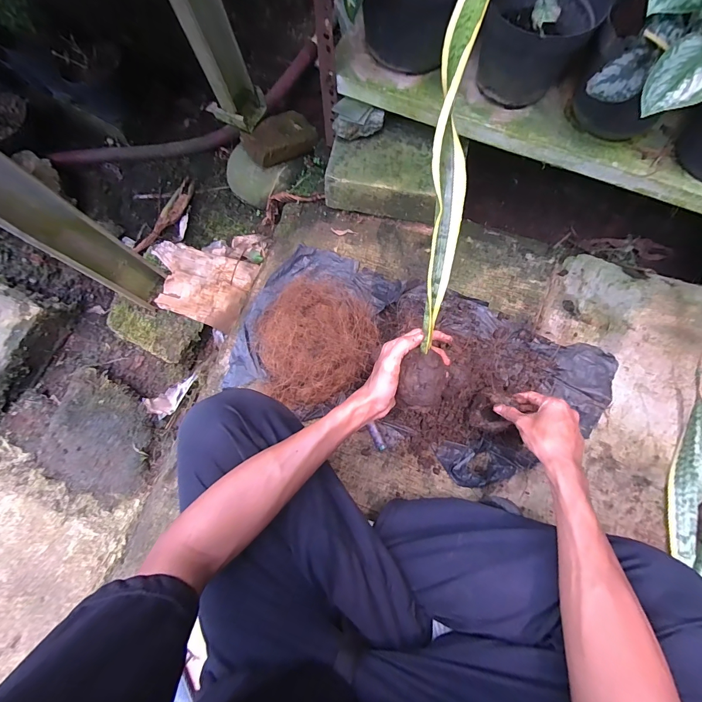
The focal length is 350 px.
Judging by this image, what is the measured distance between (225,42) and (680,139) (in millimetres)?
791

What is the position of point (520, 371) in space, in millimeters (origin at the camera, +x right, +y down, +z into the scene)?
(309, 38, 629)

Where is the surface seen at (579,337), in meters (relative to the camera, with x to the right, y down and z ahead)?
(0.429, -0.026, 0.649)

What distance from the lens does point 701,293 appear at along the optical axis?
668 millimetres

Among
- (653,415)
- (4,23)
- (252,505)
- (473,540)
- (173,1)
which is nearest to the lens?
(252,505)

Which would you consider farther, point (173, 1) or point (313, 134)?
point (313, 134)

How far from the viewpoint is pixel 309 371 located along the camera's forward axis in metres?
0.532

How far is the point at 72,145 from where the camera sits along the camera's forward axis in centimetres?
94.4

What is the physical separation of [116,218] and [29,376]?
403 mm

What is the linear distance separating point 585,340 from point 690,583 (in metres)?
0.419

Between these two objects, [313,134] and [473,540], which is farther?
[313,134]

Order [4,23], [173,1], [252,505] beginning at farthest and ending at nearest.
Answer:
1. [4,23]
2. [173,1]
3. [252,505]

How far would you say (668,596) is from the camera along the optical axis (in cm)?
32.0

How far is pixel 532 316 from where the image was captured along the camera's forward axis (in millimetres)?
663

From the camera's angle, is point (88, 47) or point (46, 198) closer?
point (46, 198)

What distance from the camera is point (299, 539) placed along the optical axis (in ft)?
1.332

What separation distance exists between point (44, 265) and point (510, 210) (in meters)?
1.125

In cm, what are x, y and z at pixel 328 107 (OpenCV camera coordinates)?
(-4.5, -48.7, 69.1)

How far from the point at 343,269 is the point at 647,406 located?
0.604 metres

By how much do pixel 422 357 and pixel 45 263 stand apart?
0.895 meters

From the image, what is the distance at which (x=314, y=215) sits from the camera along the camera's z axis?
740 mm

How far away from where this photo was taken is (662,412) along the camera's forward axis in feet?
1.982

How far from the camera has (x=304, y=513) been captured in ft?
1.336
